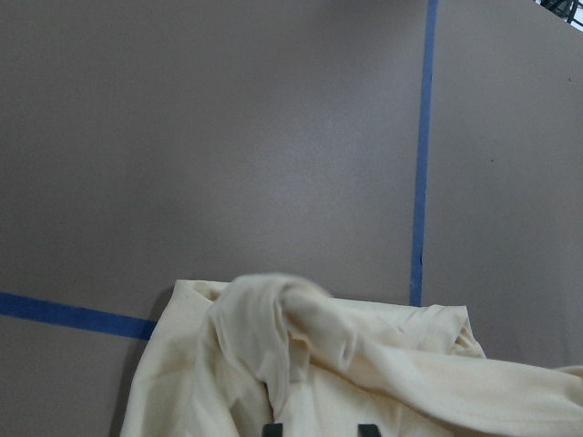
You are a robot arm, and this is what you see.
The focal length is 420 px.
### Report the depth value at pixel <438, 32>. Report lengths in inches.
~14.7 inches

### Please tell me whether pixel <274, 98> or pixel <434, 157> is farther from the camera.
pixel <434, 157>

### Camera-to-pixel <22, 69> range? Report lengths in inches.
~8.9 inches

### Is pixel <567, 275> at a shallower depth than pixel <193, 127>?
no

